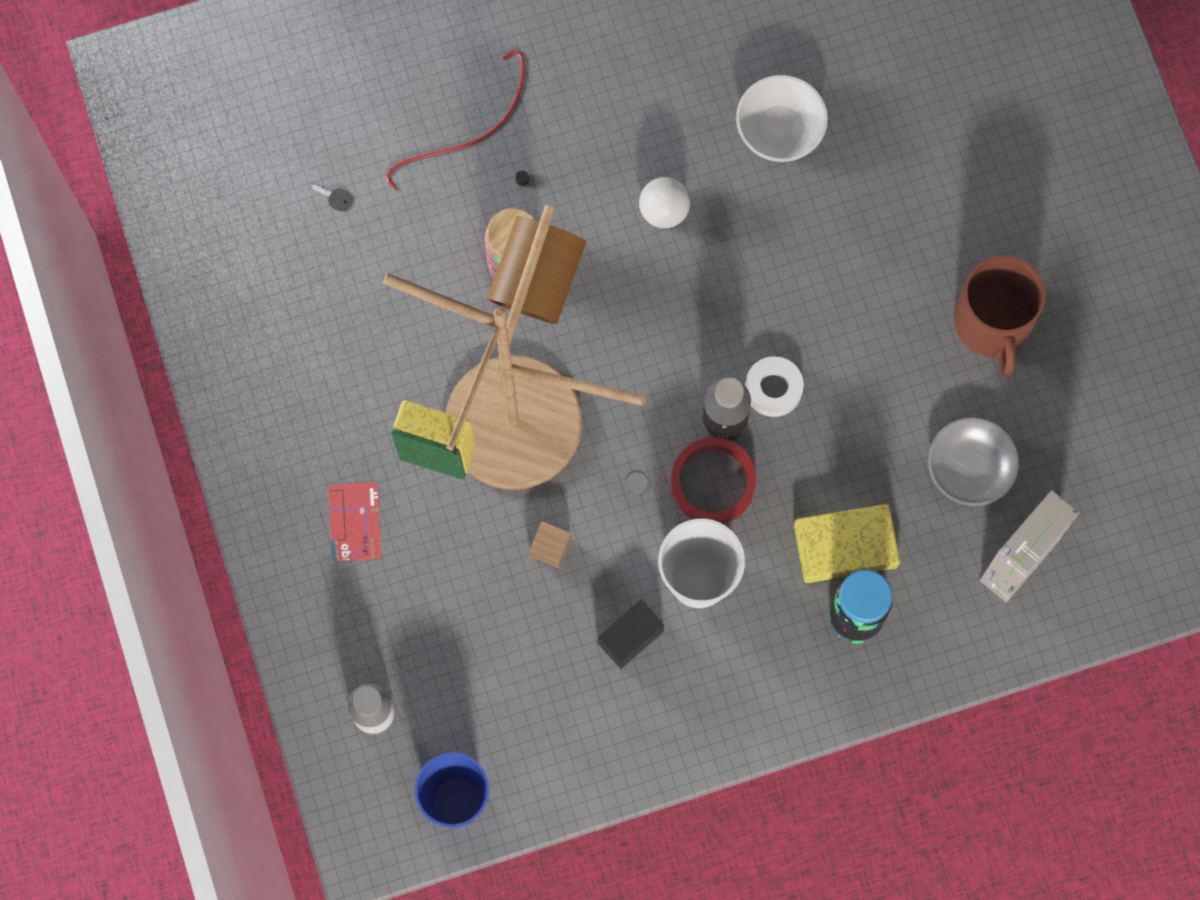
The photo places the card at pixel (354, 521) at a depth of 3.14 metres.
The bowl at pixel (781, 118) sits 3.25 metres from the camera.
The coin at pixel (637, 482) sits 3.15 metres from the camera.
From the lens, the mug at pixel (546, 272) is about 2.90 metres away.
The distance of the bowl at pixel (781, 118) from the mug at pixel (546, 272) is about 0.48 metres.
